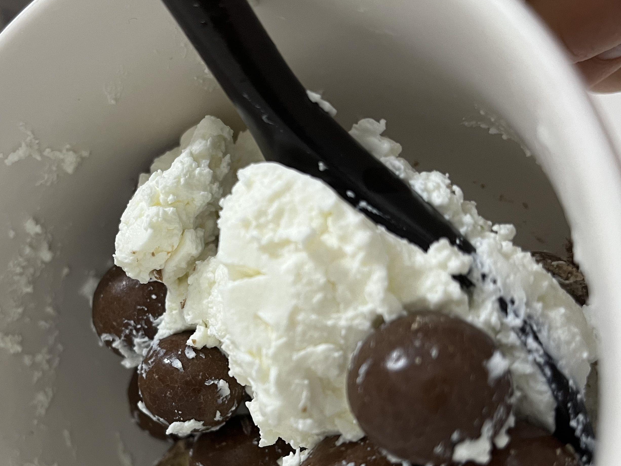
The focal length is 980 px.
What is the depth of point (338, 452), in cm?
14.2
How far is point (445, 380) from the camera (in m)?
0.119
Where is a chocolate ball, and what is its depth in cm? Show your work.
Position in the image: (428, 387)
Opposite edges: (348, 391), (509, 381)
Span in pixels = √((509 - 348)² + (391 - 381)²) = 161 px
Real span ≈ 2.0 cm
Depth = focal length · real span / span in pixels = 980 · 2.0 / 161 = 12.2 cm
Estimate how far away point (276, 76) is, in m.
0.142
